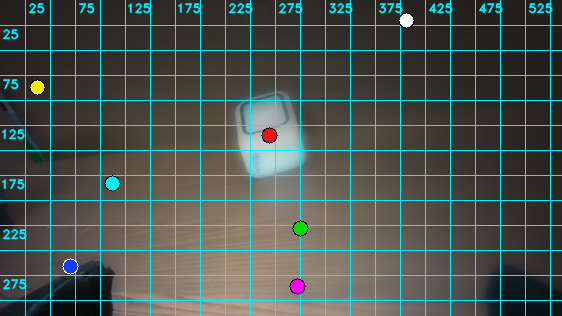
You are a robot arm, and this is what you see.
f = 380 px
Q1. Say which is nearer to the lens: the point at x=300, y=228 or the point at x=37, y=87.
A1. the point at x=300, y=228

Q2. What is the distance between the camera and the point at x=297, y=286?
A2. 35.0 centimetres

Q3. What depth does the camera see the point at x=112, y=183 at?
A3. 70.9 centimetres

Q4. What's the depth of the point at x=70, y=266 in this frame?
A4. 49.5 centimetres

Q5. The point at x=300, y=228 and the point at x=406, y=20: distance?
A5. 34.4 centimetres

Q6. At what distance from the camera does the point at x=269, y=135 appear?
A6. 53.6 centimetres

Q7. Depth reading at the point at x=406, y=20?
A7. 53.3 centimetres

